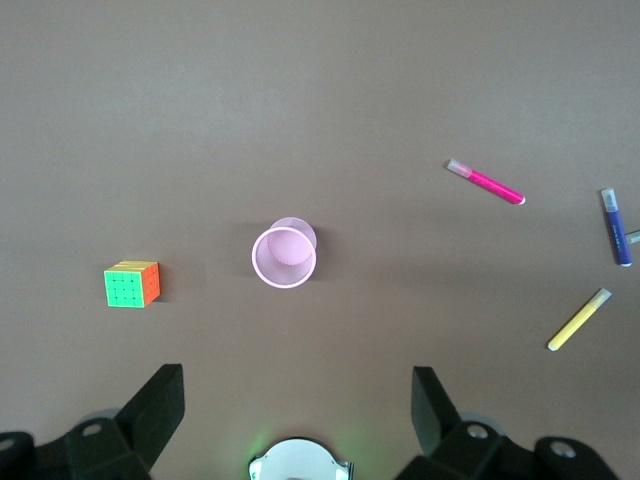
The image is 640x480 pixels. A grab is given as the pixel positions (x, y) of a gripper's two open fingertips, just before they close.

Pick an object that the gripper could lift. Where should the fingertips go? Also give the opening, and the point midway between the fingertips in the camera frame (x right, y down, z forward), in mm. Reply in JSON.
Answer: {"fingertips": [[122, 259], [151, 304]], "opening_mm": 88, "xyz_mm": [-306, 63, 637]}

